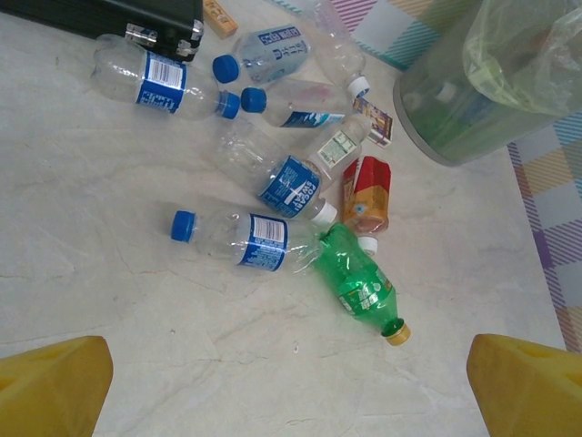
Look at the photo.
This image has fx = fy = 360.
How far are you from the blue-capped bottle located at (132, 75)? Measure from the fingertips.
=> 35.3 cm, roughly.
find the forward offset of the blue label located at (265, 250) from the fingertips along the gripper's axis
=> Estimated 24.1 cm.
Which way to the blue label located at (265, 250) from the tool tip, left or right?
=> For the blue label located at (265, 250), it's left.
